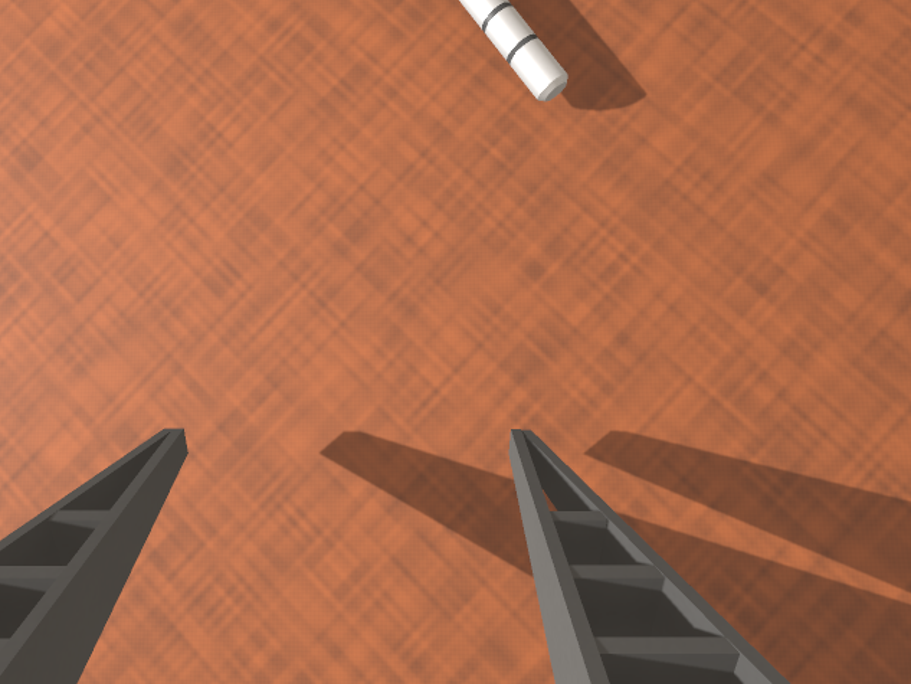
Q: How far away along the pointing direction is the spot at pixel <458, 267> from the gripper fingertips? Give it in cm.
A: 2.2 cm.
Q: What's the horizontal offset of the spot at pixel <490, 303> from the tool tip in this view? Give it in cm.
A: 2.4 cm right.
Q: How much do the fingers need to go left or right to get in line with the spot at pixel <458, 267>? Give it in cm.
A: 1.8 cm right.
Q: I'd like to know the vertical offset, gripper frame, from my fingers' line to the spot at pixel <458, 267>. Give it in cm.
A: 2.1 cm up.
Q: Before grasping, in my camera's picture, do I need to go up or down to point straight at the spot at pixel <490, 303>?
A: Up.
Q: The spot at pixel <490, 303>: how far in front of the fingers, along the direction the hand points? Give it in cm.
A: 1.8 cm.
